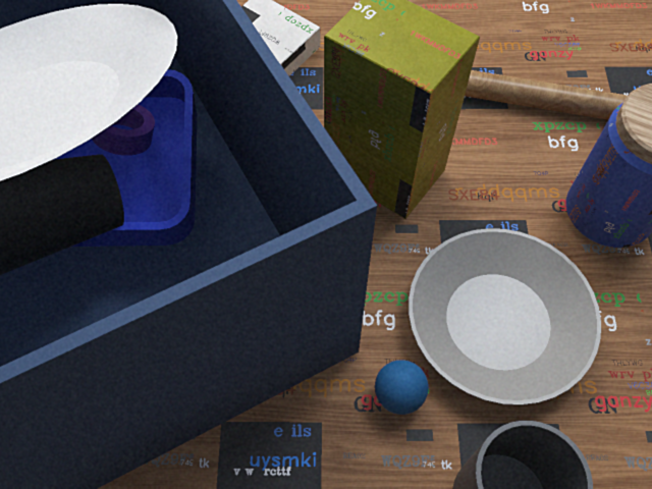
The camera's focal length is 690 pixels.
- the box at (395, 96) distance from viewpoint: 48.8 cm
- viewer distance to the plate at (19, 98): 49.2 cm
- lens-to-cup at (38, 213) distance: 45.4 cm
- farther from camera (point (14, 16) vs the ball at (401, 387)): point (14, 16)
